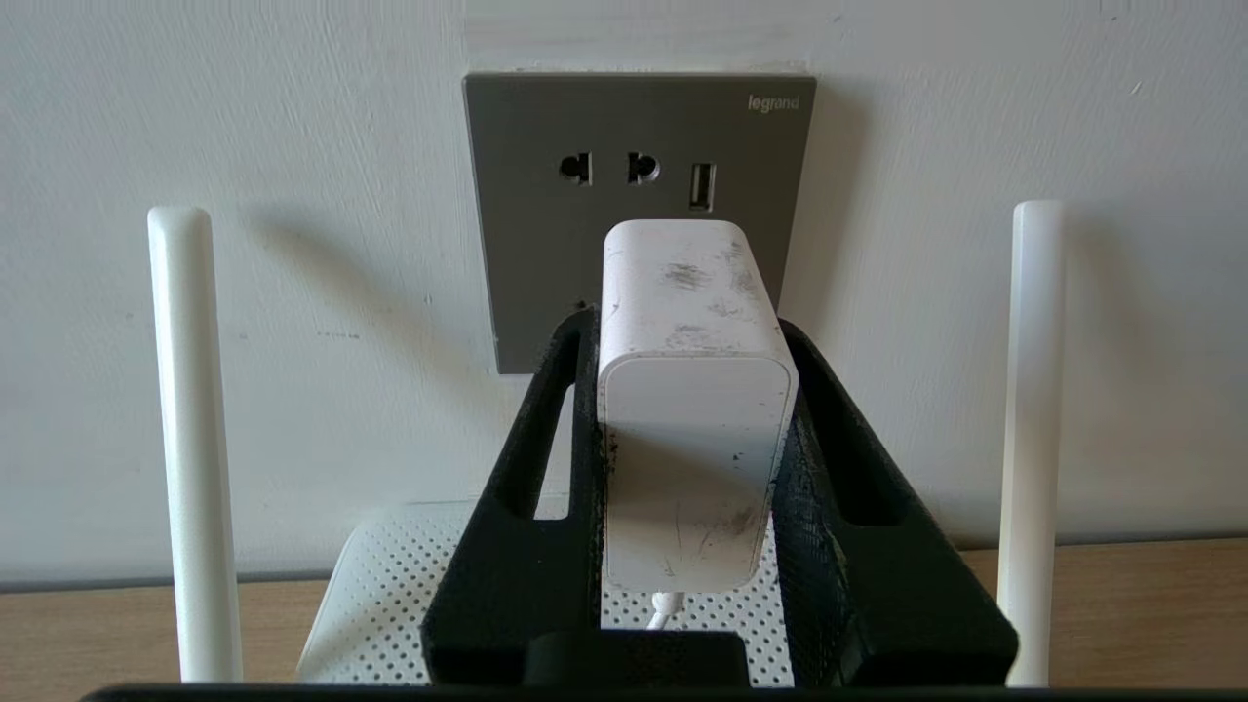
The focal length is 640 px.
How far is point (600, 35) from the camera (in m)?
0.16
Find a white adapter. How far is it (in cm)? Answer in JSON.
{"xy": [695, 410], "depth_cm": 9.5}
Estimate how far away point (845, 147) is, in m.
0.17
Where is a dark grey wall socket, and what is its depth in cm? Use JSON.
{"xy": [640, 196], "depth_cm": 17.1}
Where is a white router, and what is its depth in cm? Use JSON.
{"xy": [391, 586], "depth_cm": 21.6}
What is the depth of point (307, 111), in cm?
16.2
